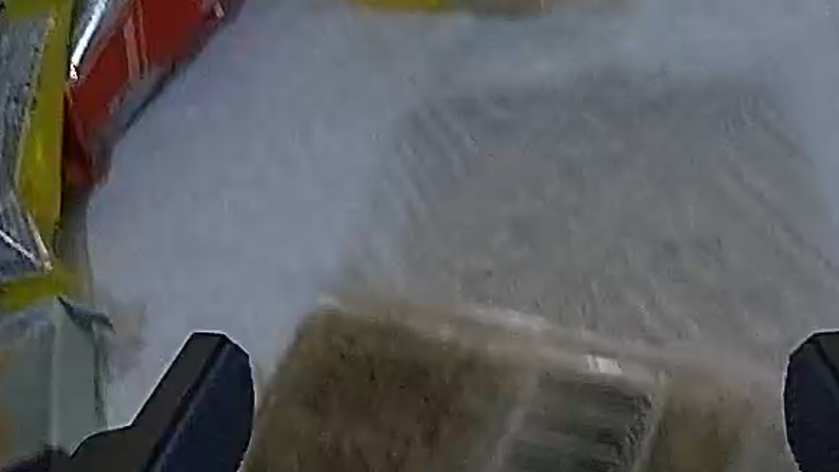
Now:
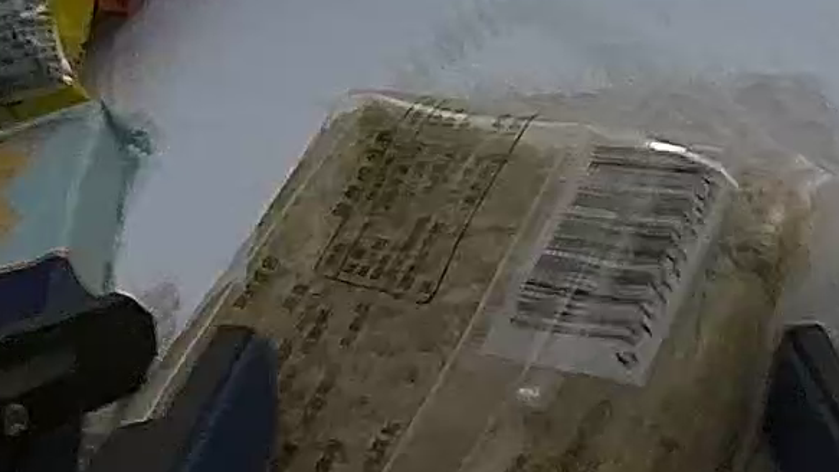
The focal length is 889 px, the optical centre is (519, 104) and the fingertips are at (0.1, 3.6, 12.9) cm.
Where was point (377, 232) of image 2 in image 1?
[353, 435]
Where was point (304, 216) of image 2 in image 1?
[287, 416]
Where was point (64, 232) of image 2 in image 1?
[53, 424]
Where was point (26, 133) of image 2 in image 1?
[13, 328]
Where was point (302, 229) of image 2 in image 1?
[287, 429]
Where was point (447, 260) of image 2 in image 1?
[417, 465]
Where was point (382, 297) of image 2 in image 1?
out of view
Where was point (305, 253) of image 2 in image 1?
[291, 453]
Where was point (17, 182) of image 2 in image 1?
[8, 380]
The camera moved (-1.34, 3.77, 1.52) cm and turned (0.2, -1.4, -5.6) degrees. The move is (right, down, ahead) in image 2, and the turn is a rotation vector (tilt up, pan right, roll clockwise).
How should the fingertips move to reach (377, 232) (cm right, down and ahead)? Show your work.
Match in image 1: (353, 435)
Lens distortion: too large to triangulate
Depth by eye ≈ 13.4 cm
Right of the camera = (x − centre x) × depth ÷ focal length = (377 − 519) × 13.4 ÷ 889 = -2.1 cm
Down from the camera = (y − centre y) × depth ÷ focal length = (232 − 104) × 13.4 ÷ 889 = 1.9 cm
From the fingertips = (right, down, depth) − fingertips = (-2.1, 1.9, 13.4) − (0.1, 3.6, 12.9) = (-2.2, -1.7, 0.5) cm
Would the fingertips close on that exact spot? maybe
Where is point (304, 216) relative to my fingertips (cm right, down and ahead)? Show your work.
Match in image 1: (287, 416)
Lens distortion: too large to triangulate
Depth by eye ≈ 14.1 cm
Right of the camera = (x − centre x) × depth ÷ focal length = (304 − 519) × 14.1 ÷ 889 = -3.4 cm
Down from the camera = (y − centre y) × depth ÷ focal length = (216 − 104) × 14.1 ÷ 889 = 1.8 cm
From the fingertips = (right, down, depth) − fingertips = (-3.4, 1.8, 14.1) − (0.1, 3.6, 12.9) = (-3.5, -1.8, 1.2) cm
Would the fingertips close on that exact spot? no
